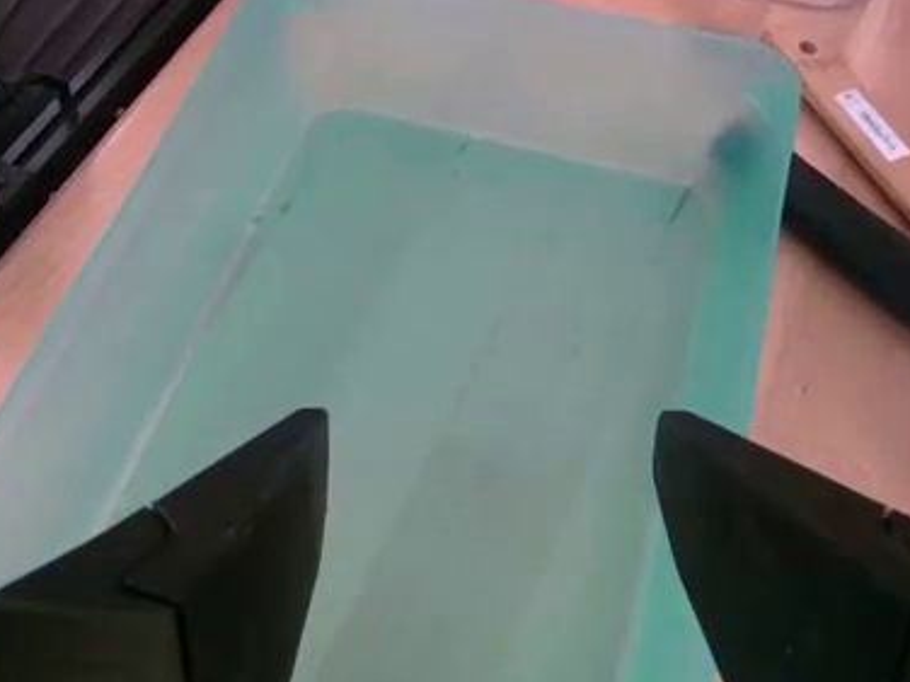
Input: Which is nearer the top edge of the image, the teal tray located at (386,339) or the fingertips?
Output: The teal tray located at (386,339) is nearer the top of the image than the fingertips.
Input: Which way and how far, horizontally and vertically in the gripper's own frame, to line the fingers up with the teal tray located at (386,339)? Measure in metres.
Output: It's 0.026 metres to the left and 0.055 metres down.
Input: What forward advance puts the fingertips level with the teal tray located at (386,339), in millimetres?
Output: It's 168 millimetres.
